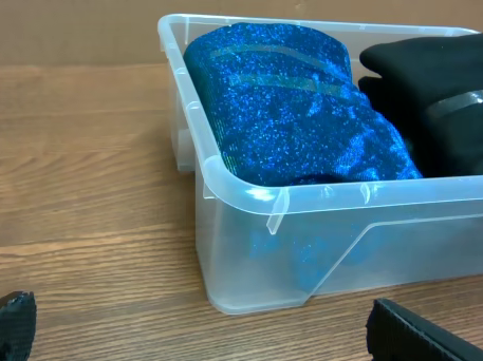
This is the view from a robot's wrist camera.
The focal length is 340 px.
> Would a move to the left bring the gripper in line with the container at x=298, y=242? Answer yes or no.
No.
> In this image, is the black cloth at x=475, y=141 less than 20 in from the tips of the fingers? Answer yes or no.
Yes.
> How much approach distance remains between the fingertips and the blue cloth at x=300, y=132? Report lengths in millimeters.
Approx. 154 mm.
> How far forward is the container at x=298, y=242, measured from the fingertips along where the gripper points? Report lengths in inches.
Approx. 3.7 in.
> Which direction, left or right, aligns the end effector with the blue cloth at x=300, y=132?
Right.
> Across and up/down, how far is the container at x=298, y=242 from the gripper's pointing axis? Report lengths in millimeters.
Right: 57 mm, down: 41 mm.
